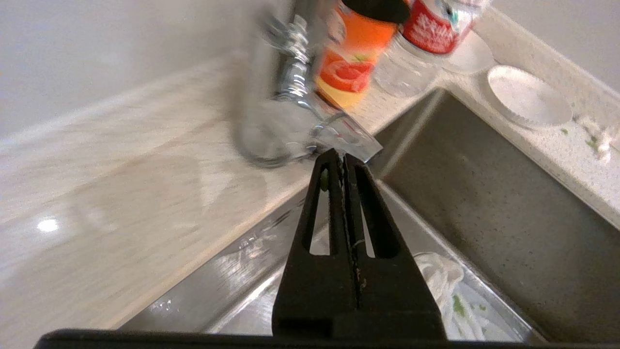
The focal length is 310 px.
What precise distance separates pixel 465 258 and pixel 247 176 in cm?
43.6

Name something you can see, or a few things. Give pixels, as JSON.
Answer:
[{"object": "faucet", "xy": [290, 82]}]

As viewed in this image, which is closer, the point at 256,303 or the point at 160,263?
the point at 160,263

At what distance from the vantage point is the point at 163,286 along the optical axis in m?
0.179

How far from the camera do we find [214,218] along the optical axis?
0.208 m

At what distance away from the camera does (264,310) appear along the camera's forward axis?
39.1cm

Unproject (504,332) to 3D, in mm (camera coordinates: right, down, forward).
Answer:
(295, 243, 475)

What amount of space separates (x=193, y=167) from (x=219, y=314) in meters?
0.215

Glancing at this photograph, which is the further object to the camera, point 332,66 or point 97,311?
point 332,66

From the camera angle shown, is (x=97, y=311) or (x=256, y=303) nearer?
(x=97, y=311)

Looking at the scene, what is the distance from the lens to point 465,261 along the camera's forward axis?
1.685 ft

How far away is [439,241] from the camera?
52.7cm

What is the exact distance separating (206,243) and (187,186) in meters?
0.043

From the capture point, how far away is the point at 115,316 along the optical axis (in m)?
0.164

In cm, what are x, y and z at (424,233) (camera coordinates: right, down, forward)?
(18.9, 9.9, 52.8)

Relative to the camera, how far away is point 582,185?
33.4cm

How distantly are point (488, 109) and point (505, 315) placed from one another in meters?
0.342

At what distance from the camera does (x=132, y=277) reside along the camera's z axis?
0.176m
